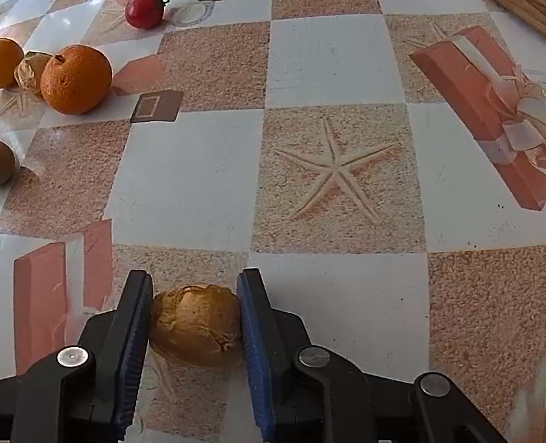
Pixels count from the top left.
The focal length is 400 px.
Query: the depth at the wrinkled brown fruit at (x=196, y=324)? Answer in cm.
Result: Looks like 10.4 cm.
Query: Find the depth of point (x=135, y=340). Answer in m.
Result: Close to 0.086 m.
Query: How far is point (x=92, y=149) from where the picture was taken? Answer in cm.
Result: 17.4 cm from the camera.
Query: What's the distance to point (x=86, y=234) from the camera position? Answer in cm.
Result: That's 15.2 cm.
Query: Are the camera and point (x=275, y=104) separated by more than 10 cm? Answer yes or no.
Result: Yes
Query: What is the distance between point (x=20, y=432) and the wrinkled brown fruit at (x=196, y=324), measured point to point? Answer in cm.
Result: That's roughly 5.8 cm.
